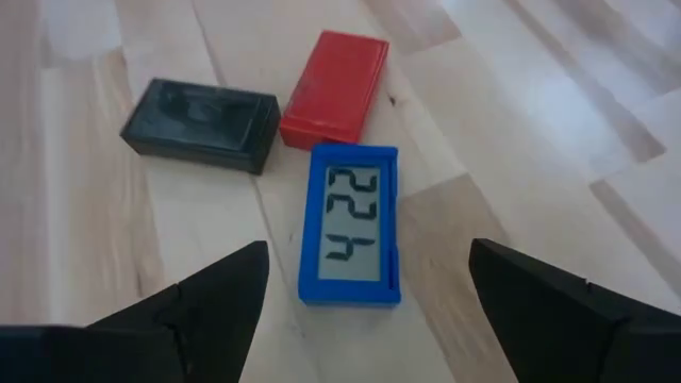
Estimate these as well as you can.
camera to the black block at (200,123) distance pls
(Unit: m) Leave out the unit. 0.150
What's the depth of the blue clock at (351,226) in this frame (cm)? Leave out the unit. 13.2
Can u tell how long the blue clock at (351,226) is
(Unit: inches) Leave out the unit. 2.5
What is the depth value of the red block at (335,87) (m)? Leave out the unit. 0.158
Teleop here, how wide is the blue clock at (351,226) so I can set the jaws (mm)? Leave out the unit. 35
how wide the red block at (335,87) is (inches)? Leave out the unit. 1.4
